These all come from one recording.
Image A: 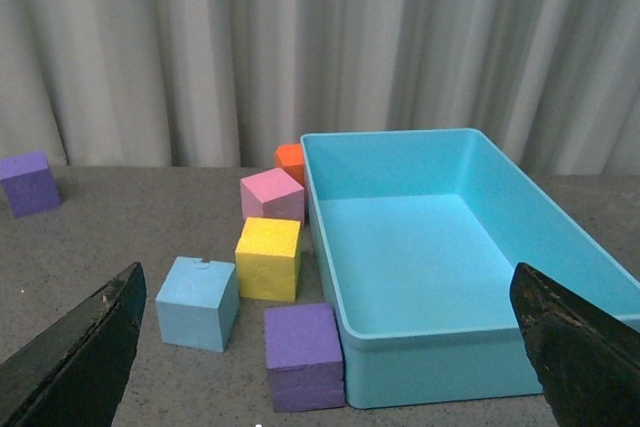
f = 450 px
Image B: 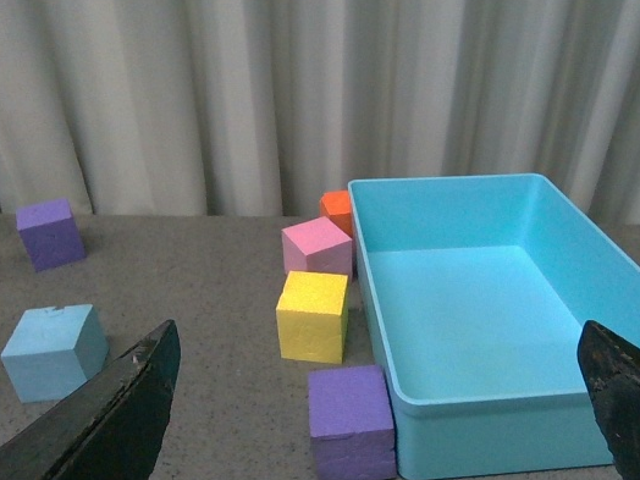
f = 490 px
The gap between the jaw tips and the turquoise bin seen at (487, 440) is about 28.4 centimeters.
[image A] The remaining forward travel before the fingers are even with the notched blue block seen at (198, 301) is 21.0 centimeters.
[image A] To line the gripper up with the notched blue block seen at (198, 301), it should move 8.3 centimeters left and 22.7 centimeters down.
